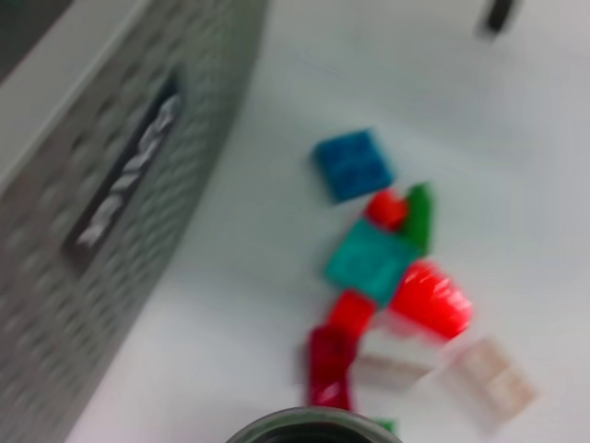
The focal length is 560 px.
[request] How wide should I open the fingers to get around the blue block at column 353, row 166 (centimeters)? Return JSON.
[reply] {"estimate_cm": 3.0}
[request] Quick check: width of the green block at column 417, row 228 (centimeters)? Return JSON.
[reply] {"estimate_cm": 1.1}
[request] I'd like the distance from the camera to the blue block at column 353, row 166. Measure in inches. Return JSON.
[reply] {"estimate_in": 10.6}
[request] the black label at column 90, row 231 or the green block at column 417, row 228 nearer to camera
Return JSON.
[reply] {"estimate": "black label"}
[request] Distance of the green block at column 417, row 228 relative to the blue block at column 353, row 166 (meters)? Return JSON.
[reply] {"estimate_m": 0.043}
